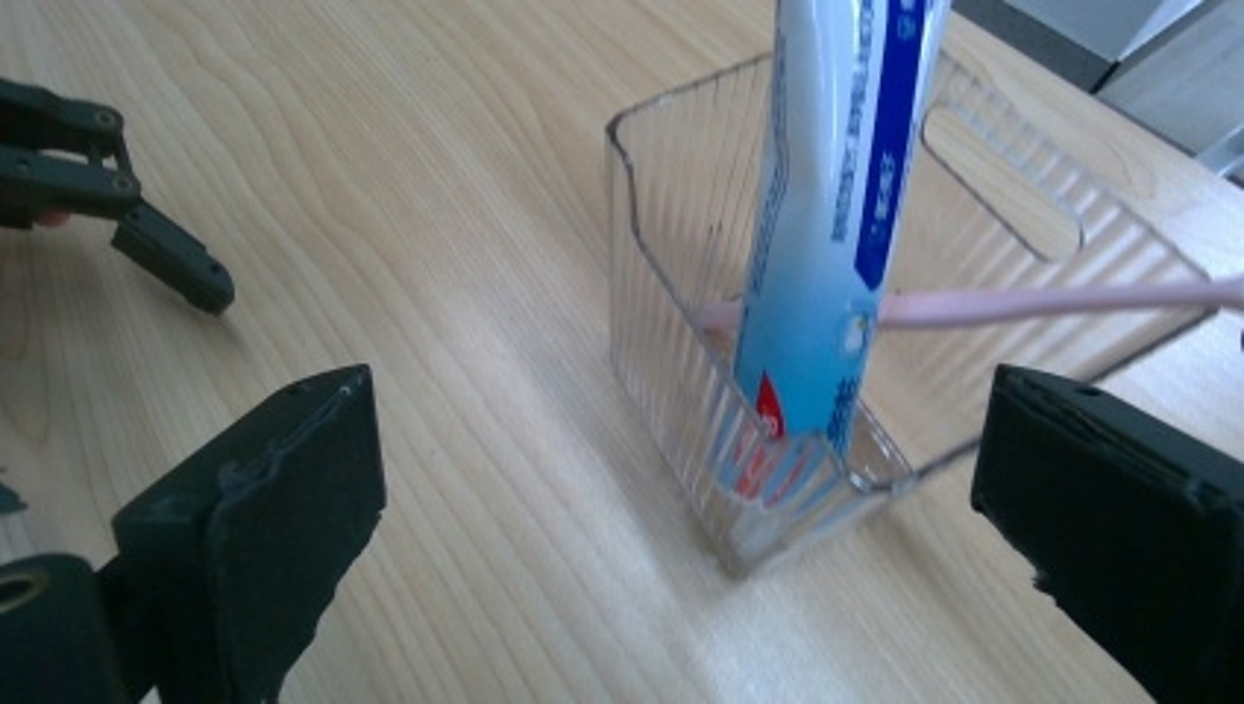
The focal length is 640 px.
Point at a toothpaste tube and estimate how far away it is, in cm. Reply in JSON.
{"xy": [858, 45], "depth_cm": 14.4}
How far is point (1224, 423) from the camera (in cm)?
24.7
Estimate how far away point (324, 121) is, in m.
0.31
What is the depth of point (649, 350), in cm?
19.2
